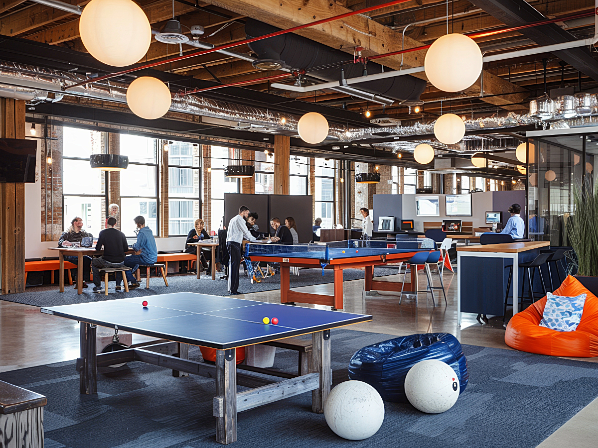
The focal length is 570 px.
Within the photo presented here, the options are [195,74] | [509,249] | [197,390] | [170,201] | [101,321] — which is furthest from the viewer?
[170,201]

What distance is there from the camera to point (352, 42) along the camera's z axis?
22.2ft

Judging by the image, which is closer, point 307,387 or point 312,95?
point 307,387

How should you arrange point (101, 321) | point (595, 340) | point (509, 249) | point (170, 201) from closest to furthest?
1. point (101, 321)
2. point (595, 340)
3. point (509, 249)
4. point (170, 201)

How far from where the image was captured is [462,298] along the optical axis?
739 centimetres

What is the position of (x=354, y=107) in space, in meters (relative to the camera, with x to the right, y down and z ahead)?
(1.31, -2.78, 13.56)

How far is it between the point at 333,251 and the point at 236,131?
6026mm

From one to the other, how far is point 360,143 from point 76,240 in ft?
23.2

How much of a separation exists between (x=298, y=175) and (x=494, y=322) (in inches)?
524

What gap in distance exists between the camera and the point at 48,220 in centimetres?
1302

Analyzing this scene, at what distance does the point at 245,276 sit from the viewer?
1334 centimetres

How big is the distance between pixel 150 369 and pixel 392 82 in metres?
5.36

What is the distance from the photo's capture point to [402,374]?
14.0 feet

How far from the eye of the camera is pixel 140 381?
487cm

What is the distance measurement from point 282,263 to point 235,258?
1.86m

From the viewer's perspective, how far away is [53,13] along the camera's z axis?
7.46 meters

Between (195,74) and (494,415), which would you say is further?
(195,74)

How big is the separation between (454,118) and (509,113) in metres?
4.12

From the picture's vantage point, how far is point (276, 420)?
391 cm

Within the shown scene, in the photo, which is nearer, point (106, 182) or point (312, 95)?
point (312, 95)

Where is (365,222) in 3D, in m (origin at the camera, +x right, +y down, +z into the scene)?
(1.82, -0.05, 15.59)

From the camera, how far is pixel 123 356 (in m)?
4.75

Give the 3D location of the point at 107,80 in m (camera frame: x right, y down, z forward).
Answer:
(-2.97, -2.24, 8.88)
